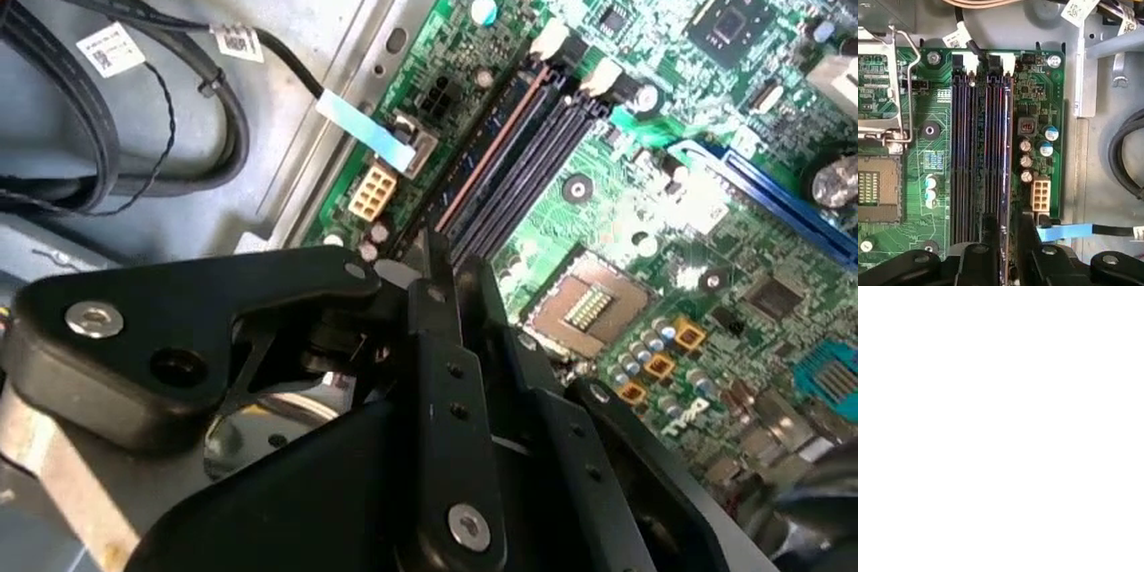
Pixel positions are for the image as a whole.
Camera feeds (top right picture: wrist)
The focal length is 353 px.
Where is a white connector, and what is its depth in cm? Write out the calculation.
Position in the image: (1039, 194)
Opposite edges: (1041, 179), (1041, 213)
Apparent size = 213 − 179 = 34 px
Real size ≈ 2.0 cm
Distance = focal length × real size / apparent size = 353 × 2.0 / 34 = 20.8 cm
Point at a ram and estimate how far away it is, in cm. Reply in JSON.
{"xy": [1006, 165], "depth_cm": 20.0}
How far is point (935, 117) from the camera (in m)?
0.214
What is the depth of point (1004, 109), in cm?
19.8
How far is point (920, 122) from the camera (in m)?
0.214
